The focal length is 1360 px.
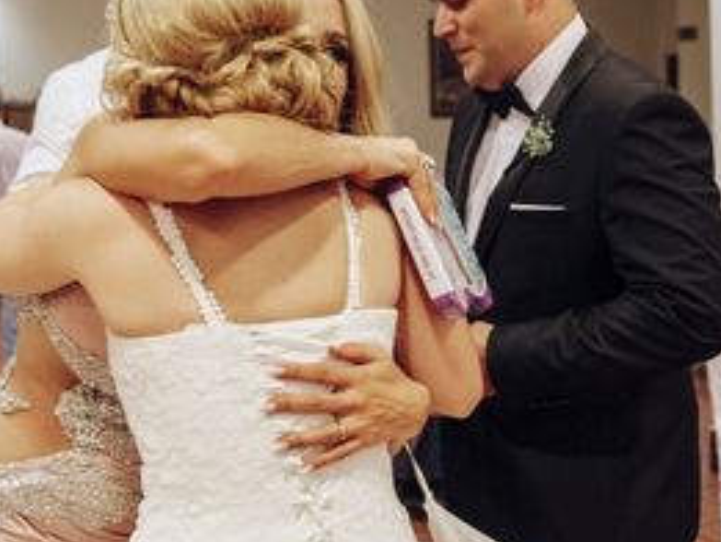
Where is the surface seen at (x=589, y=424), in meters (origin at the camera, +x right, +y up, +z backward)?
(0.33, -0.22, -2.00)

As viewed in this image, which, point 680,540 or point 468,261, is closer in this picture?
point 468,261

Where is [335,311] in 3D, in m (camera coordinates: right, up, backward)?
(-0.03, -0.04, -1.55)

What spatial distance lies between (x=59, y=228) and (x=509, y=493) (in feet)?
2.82

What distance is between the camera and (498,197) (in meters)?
2.05

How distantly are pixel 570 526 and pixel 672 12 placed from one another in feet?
45.2

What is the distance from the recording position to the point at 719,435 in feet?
12.2

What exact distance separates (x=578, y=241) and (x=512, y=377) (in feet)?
0.77

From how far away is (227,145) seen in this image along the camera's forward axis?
1441 millimetres

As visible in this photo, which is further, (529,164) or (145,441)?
(529,164)

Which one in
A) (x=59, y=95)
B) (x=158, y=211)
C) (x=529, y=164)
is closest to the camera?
(x=158, y=211)

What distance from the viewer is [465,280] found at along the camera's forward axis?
1663 millimetres

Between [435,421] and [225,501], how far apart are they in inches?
29.1

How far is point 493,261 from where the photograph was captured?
2.05 meters

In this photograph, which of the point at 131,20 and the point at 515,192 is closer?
the point at 131,20

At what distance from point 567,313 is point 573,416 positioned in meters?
0.16

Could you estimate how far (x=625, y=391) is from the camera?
1993 mm

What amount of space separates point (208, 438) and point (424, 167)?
416mm

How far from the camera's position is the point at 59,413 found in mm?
1713

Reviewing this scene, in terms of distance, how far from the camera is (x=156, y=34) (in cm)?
151

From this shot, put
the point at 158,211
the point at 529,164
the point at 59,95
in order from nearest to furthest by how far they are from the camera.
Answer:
1. the point at 158,211
2. the point at 529,164
3. the point at 59,95

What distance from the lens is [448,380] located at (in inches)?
67.6

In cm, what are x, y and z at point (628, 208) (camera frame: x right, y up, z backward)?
(38, 9, -192)
